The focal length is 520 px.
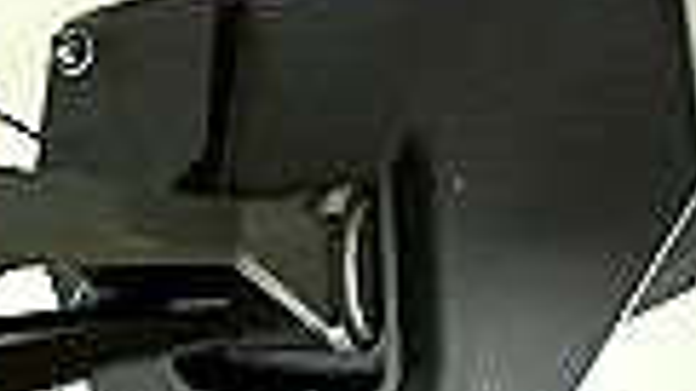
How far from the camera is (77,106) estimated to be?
58.9cm

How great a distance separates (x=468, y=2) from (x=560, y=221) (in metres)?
0.195

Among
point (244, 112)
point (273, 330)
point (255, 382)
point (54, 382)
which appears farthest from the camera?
point (244, 112)

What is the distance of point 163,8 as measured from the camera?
22.22 inches

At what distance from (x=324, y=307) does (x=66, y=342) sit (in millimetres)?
148

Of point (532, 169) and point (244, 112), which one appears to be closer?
point (532, 169)

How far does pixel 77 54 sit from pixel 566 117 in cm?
50.4

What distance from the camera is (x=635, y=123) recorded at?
367 millimetres

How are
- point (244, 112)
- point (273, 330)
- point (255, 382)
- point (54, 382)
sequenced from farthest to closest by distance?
point (244, 112), point (255, 382), point (273, 330), point (54, 382)

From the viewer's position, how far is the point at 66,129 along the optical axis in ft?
1.939

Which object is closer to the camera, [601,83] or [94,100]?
[601,83]

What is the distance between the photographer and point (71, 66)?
23.13 inches

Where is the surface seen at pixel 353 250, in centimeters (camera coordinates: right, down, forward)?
(0.5, 3.7, 35.1)

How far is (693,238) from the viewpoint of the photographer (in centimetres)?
34.7

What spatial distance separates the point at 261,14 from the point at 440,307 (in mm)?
368

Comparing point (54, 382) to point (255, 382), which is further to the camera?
point (255, 382)

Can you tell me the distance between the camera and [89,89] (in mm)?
586

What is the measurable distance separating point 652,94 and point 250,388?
393 millimetres

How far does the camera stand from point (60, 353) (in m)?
0.221

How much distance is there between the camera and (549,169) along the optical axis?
0.382m

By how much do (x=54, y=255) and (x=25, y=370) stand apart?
0.152 ft

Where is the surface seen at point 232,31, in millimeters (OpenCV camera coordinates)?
(-118, -171, 556)

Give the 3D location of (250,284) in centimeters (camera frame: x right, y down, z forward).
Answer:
(-6.0, 5.6, 33.0)
